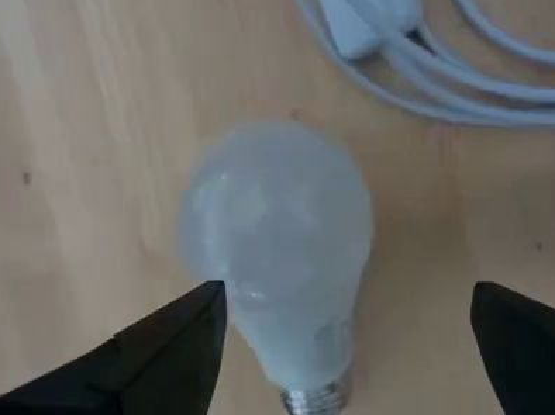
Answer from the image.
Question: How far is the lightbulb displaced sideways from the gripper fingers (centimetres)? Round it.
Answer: 2 centimetres to the left.

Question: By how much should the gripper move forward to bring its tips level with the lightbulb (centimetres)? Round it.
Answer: Around 5 centimetres.

